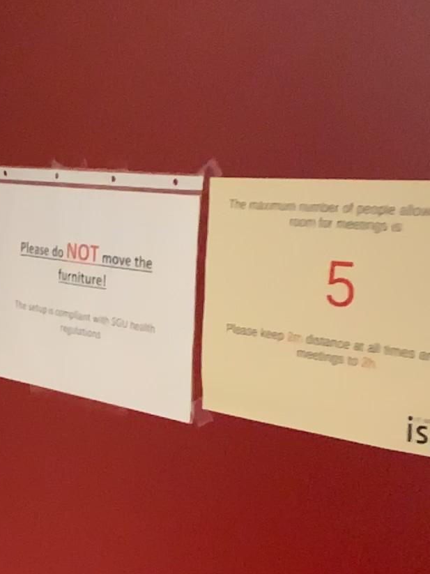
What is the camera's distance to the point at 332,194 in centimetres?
91

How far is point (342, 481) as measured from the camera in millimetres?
924

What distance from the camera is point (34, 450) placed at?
1.16 meters

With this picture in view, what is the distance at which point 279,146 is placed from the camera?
94cm

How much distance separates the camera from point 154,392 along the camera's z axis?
1.05m

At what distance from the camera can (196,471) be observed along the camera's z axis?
1023 mm

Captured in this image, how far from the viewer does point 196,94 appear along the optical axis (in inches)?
39.3

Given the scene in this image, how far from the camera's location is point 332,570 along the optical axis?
0.94 meters

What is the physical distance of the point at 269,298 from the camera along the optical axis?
96 cm
